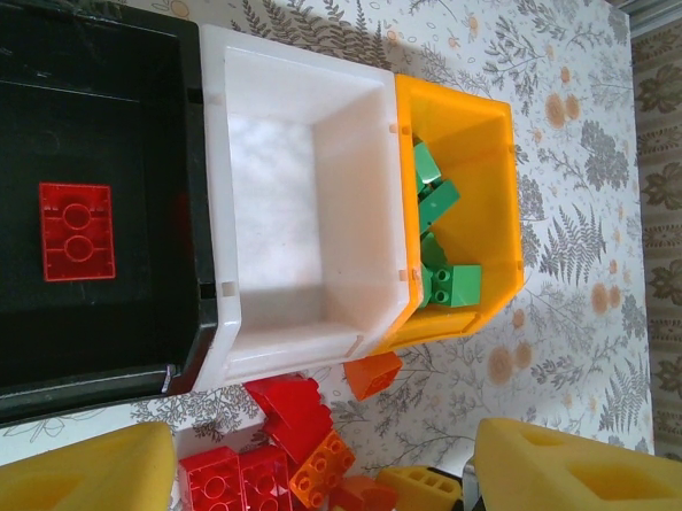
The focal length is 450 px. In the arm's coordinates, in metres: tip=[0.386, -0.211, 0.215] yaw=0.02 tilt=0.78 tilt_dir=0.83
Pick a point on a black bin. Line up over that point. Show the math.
Black bin: pixel (70, 94)
Going straight down, the gripper lands at: (149, 369)
Error right in the image ≈ -0.036 m
Error up in the image ≈ 0.147 m
Image right, in the arm's axes = (cos(yaw), sin(yaw)) = (cos(0.02), sin(0.02)) = (1.000, 0.020)
Image up, in the arm's axes = (-sin(yaw), cos(yaw)) = (-0.020, 1.000)
Move = error right * image right + error up * image up = -0.036 * (1.000, 0.020) + 0.147 * (-0.020, 1.000) = (-0.039, 0.146) m
Target = tip + move = (0.386, -0.211) + (-0.039, 0.146) = (0.347, -0.065) m
Distance to move = sqrt((-0.039)^2 + 0.146^2) = 0.151 m
Lined up already (within 0.02 m)? 0.151 >= 0.02, so no
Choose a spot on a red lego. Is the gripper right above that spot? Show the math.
Red lego: pixel (76, 211)
Going straight down, the gripper lands at: (149, 369)
Error right in the image ≈ -0.033 m
Error up in the image ≈ 0.079 m
Image right, in the arm's axes = (cos(yaw), sin(yaw)) = (cos(0.02), sin(0.02)) = (1.000, 0.020)
Image up, in the arm's axes = (-sin(yaw), cos(yaw)) = (-0.020, 1.000)
Move = error right * image right + error up * image up = -0.033 * (1.000, 0.020) + 0.079 * (-0.020, 1.000) = (-0.035, 0.078) m
Target = tip + move = (0.386, -0.211) + (-0.035, 0.078) = (0.351, -0.133) m
Distance to move = sqrt((-0.035)^2 + 0.078^2) = 0.085 m
Lined up (within 0.02 m)? 0.085 >= 0.02, so no
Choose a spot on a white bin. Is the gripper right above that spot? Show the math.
White bin: pixel (303, 140)
Going straight down, the gripper lands at: (149, 369)
Error right in the image ≈ 0.112 m
Error up in the image ≈ 0.151 m
Image right, in the arm's axes = (cos(yaw), sin(yaw)) = (cos(0.02), sin(0.02)) = (1.000, 0.020)
Image up, in the arm's axes = (-sin(yaw), cos(yaw)) = (-0.020, 1.000)
Move = error right * image right + error up * image up = 0.112 * (1.000, 0.020) + 0.151 * (-0.020, 1.000) = (0.109, 0.153) m
Target = tip + move = (0.386, -0.211) + (0.109, 0.153) = (0.495, -0.058) m
Distance to move = sqrt(0.109^2 + 0.153^2) = 0.188 m
Lined up (within 0.02 m)? 0.188 >= 0.02, so no
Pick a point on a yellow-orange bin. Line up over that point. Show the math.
Yellow-orange bin: pixel (466, 131)
Going straight down, the gripper lands at: (149, 369)
Error right in the image ≈ 0.231 m
Error up in the image ≈ 0.166 m
Image right, in the arm's axes = (cos(yaw), sin(yaw)) = (cos(0.02), sin(0.02)) = (1.000, 0.020)
Image up, in the arm's axes = (-sin(yaw), cos(yaw)) = (-0.020, 1.000)
Move = error right * image right + error up * image up = 0.231 * (1.000, 0.020) + 0.166 * (-0.020, 1.000) = (0.228, 0.171) m
Target = tip + move = (0.386, -0.211) + (0.228, 0.171) = (0.614, -0.040) m
Distance to move = sqrt(0.228^2 + 0.171^2) = 0.285 m
Lined up already (within 0.02 m)? 0.285 >= 0.02, so no
